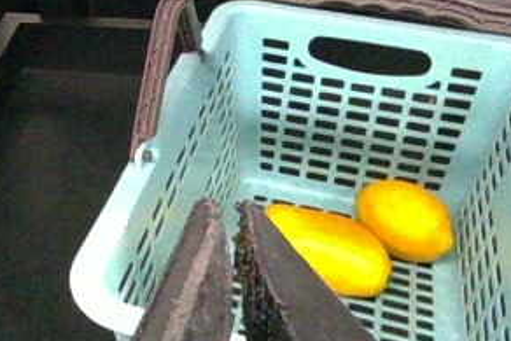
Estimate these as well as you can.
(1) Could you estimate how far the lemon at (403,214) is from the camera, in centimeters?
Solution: 58.6cm.
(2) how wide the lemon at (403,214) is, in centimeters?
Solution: 7.9cm.
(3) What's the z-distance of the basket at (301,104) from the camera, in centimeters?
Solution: 65.3cm.
